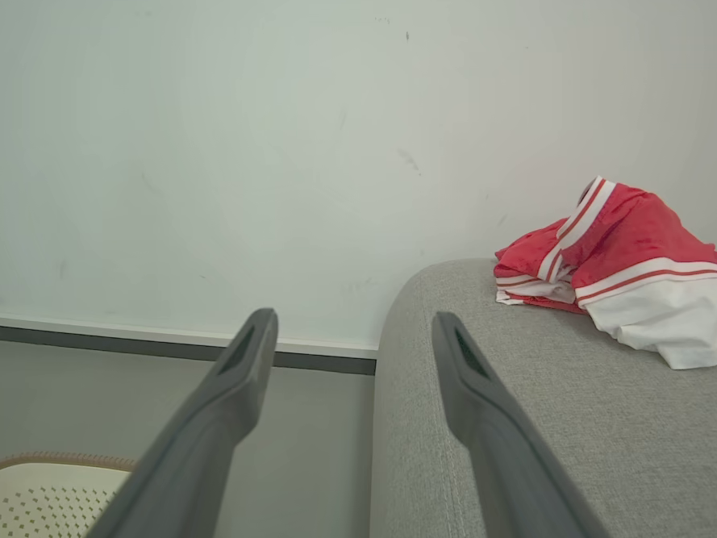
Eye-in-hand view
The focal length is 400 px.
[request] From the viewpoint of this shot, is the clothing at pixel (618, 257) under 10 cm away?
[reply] no
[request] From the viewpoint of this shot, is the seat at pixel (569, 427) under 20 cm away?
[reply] no
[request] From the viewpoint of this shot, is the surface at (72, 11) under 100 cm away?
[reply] yes
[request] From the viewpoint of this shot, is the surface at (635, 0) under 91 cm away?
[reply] yes
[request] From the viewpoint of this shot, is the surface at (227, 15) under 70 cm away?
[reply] yes
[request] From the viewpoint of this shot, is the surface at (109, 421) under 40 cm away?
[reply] no
